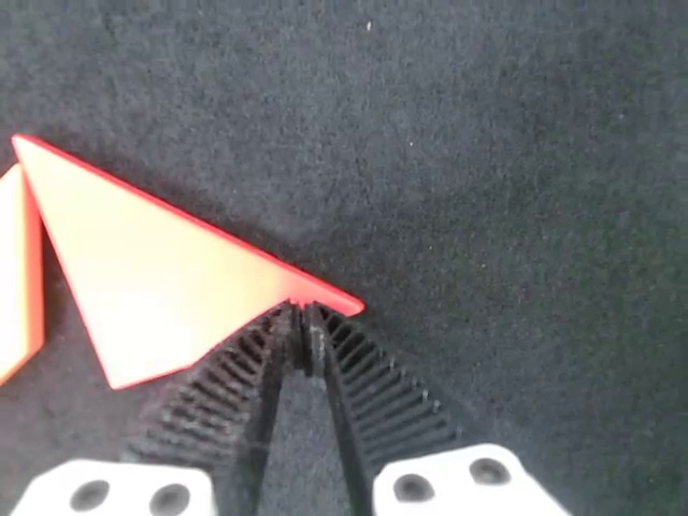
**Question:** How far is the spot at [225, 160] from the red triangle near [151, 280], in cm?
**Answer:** About 3.6 cm.

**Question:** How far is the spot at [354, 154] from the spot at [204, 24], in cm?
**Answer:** About 4.9 cm.

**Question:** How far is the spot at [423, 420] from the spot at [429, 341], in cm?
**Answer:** About 4.9 cm.

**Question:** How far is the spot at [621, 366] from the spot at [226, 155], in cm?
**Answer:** About 12.2 cm.

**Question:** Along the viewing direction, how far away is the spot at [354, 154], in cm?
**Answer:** About 12.8 cm.

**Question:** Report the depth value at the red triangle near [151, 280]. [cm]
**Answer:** About 12.1 cm.

